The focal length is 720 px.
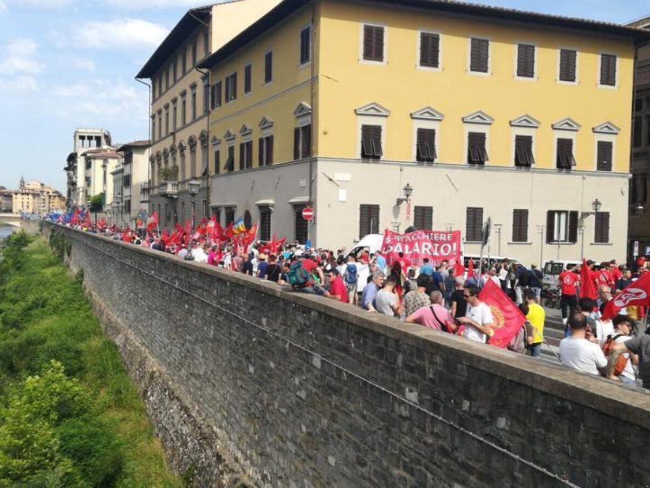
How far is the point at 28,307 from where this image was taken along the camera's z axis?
32.5 metres

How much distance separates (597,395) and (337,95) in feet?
81.7

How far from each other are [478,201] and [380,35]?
8138 mm

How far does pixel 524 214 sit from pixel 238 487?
2390cm

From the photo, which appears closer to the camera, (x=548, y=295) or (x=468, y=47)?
(x=548, y=295)

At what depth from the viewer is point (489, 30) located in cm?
3049

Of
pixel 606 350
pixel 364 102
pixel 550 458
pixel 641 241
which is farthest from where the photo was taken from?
pixel 641 241

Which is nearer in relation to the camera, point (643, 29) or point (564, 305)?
point (564, 305)

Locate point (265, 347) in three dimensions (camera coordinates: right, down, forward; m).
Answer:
(-0.87, 1.50, 10.40)

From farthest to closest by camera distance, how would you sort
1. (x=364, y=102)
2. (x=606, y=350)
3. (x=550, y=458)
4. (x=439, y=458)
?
(x=364, y=102) → (x=606, y=350) → (x=439, y=458) → (x=550, y=458)

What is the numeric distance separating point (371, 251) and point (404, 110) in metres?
7.95

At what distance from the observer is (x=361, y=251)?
2203 cm

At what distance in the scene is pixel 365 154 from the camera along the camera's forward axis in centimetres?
2886

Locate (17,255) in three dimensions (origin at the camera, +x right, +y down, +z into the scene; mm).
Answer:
(-26642, 960, 61795)

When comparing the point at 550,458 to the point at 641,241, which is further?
the point at 641,241

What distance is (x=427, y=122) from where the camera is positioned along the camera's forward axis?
29957mm

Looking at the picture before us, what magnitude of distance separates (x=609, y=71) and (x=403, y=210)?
39.6 ft

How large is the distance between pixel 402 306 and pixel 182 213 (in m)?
40.2

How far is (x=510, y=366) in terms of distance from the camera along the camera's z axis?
507 cm

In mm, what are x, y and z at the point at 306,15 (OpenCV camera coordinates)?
(-749, -9141, 28728)

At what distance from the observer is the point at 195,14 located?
41667 millimetres

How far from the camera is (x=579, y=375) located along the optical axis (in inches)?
186

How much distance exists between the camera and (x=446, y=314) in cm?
918
